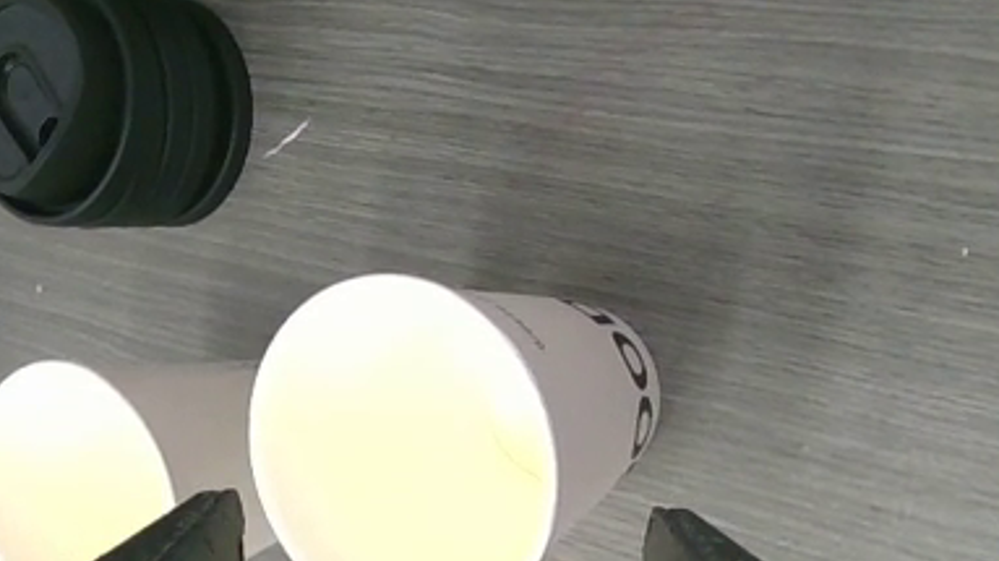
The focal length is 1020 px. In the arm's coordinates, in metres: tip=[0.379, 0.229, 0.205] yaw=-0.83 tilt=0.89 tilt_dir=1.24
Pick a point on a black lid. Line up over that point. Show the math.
Black lid: at (40, 71)
Where the gripper would land: (762, 404)
Error right in the image ≈ -0.232 m
Error up in the image ≈ 0.106 m
Image right, in the arm's axes = (cos(yaw), sin(yaw)) = (cos(-0.83), sin(-0.83)) = (0.675, -0.738)
Image up, in the arm's axes = (-sin(yaw), cos(yaw)) = (0.738, 0.675)
Move = error right × image right + error up × image up = -0.232 × (0.675, -0.738) + 0.106 × (0.738, 0.675) = (-0.078, 0.243) m
New position = tip + move = (0.379, 0.229) + (-0.078, 0.243) = (0.301, 0.472) m
Distance to move = √((-0.078)² + 0.243²) = 0.255 m
Lined up to begin with (within 0.02 m)? 0.255 ≥ 0.02, so no
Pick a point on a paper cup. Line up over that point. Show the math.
Paper cup: at (439, 429)
Where the gripper would land: (762, 404)
Error right in the image ≈ -0.068 m
Error up in the image ≈ -0.004 m
Image right, in the arm's axes = (cos(yaw), sin(yaw)) = (cos(-0.83), sin(-0.83)) = (0.675, -0.738)
Image up, in the arm's axes = (-sin(yaw), cos(yaw)) = (0.738, 0.675)
Move = error right × image right + error up × image up = -0.068 × (0.675, -0.738) + (-0.004) × (0.738, 0.675) = (-0.049, 0.047) m
New position = tip + move = (0.379, 0.229) + (-0.049, 0.047) = (0.330, 0.276) m
Distance to move = √((-0.049)² + 0.047²) = 0.068 m
Lined up to begin with (within 0.02 m)? 0.068 ≥ 0.02, so no
